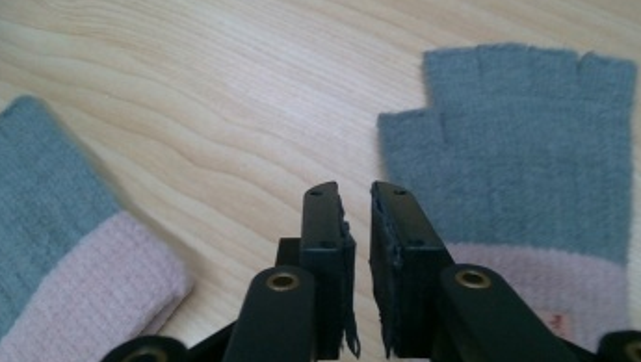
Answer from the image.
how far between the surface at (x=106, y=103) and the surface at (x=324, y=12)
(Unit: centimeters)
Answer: about 12.8 centimeters
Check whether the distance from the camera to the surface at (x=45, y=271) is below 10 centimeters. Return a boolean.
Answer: false
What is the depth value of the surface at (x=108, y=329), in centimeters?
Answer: about 15.8 centimeters
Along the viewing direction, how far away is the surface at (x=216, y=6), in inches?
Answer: about 9.2 inches
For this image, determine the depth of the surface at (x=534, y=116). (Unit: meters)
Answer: about 0.185 meters
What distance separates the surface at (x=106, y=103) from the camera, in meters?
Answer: about 0.218 meters
